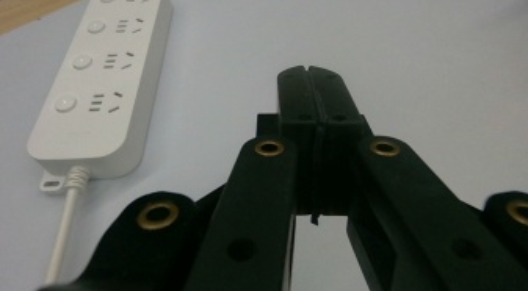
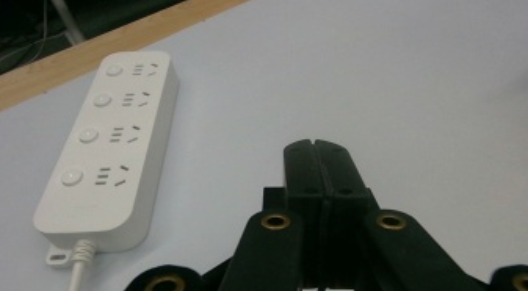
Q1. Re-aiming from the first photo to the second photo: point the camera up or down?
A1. up

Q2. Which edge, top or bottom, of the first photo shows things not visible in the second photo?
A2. bottom

